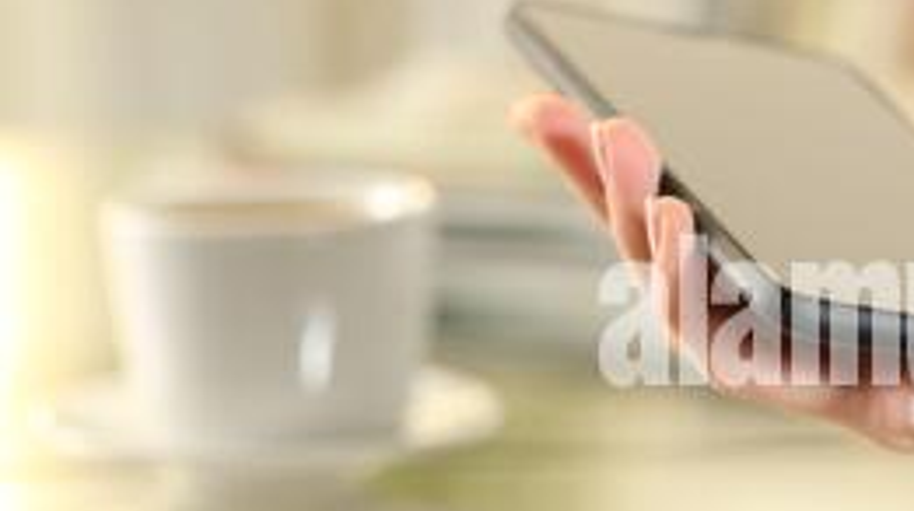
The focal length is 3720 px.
Need the white saucer's length. Roughly is fine. Answer: Approx. 139 mm.
Edge to edge, how wide is the white coffee cup? Roughly is fine. Answer: Approx. 94 mm.
Along the viewing direction, how far away is the white coffee cup? Roughly is fine. Answer: Approx. 1104 mm.
